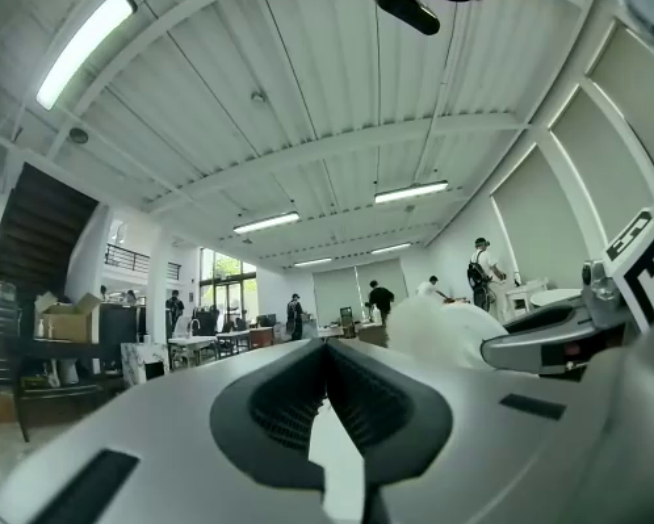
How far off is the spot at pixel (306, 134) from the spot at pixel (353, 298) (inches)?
168.1 in
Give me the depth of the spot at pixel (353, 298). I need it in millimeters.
5311 mm
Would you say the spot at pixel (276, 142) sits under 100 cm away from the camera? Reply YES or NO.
NO
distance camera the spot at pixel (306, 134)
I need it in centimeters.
190.6 cm
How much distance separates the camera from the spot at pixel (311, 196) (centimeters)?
315.0 cm
